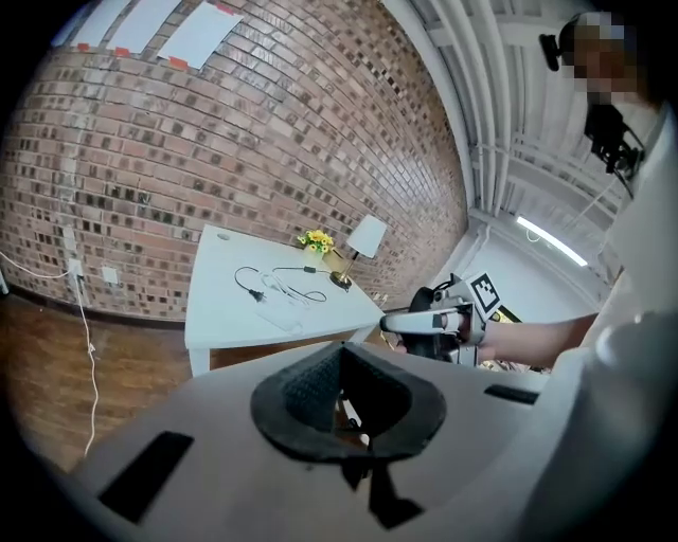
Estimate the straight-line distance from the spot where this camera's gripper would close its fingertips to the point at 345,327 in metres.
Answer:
0.479

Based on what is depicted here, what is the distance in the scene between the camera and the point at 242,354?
897 millimetres

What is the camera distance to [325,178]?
0.821 metres

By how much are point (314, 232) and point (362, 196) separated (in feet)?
1.447

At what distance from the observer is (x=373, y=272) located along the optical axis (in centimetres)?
166.7

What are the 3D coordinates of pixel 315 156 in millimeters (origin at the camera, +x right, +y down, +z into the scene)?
(-127, -555, 716)

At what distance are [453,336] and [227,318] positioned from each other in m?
0.453

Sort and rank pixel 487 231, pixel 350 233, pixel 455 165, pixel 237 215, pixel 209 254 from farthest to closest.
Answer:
pixel 487 231
pixel 455 165
pixel 350 233
pixel 237 215
pixel 209 254

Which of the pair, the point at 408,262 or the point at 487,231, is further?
the point at 487,231

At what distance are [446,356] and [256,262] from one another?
654mm

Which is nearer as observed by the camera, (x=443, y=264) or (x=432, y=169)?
(x=432, y=169)

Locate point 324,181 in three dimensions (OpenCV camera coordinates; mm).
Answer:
(-86, -465, 827)

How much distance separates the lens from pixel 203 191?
52.6 centimetres

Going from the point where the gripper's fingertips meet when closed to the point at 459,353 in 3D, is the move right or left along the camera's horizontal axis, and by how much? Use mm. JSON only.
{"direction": "right", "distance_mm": 160}

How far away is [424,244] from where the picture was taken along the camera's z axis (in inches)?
79.99

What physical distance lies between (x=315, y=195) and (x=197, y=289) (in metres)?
0.726

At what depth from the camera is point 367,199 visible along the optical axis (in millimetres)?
1066

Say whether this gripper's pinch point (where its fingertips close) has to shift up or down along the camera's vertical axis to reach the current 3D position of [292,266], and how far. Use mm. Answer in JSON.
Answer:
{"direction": "up", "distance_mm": 48}

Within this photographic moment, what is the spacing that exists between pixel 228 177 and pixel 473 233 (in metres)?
4.196

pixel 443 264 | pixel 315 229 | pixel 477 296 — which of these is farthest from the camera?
pixel 443 264

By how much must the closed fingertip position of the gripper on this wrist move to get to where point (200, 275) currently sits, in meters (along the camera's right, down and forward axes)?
(-0.403, -0.023, 0.258)

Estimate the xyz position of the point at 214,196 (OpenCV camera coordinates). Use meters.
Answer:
(-0.554, -0.303, 0.565)

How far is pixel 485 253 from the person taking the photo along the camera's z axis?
102.00 inches

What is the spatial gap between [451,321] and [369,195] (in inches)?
40.92

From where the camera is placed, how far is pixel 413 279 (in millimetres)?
2598

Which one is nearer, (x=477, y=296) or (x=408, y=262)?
(x=477, y=296)

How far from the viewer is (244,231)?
2.407 ft
